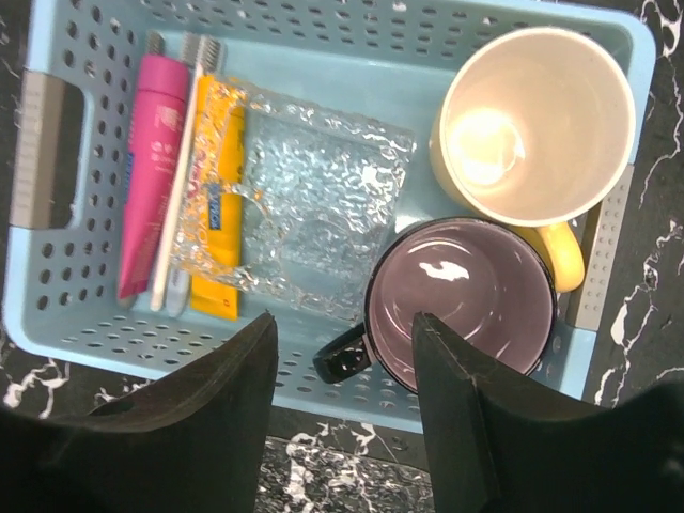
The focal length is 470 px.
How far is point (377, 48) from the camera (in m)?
0.276
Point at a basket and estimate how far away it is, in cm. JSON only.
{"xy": [361, 56], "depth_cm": 29.0}
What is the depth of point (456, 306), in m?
0.222
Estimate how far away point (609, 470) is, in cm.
4.4
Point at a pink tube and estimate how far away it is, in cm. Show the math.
Pixel: (159, 100)
Edge pixels: (134, 293), (166, 58)
Apparent span = √((166 − 134)² + (293 − 58)²) = 237 px
Actual span ≈ 14.7 cm
Distance = focal length × actual span / apparent span = 470 × 14.7 / 237 = 29.2 cm
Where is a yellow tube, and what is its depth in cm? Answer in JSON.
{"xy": [213, 296], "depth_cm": 30.2}
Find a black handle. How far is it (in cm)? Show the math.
Pixel: (342, 358)
Edge pixels: (336, 339), (353, 375)
Apparent span = √((353 − 336)² + (375 − 339)²) = 40 px
Actual span ≈ 2.0 cm
Distance = focal length × actual span / apparent span = 470 × 2.0 / 40 = 23.5 cm
